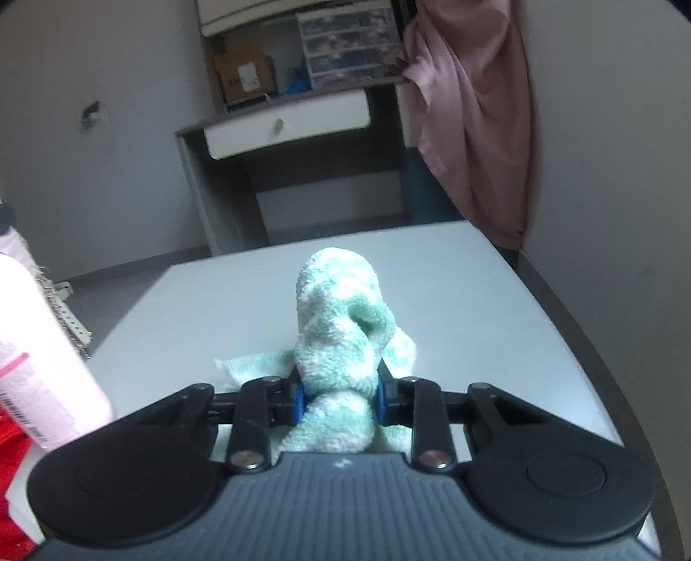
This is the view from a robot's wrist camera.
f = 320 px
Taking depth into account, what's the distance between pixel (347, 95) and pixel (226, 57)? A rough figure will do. 79 cm
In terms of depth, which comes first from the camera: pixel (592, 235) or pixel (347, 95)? pixel (592, 235)
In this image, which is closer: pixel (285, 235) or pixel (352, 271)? pixel (352, 271)
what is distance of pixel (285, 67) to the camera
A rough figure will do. 127 cm
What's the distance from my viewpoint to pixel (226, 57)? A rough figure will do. 117 cm
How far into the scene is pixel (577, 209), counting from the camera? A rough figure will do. 69 cm
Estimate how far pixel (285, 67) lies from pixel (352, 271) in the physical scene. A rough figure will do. 159 cm
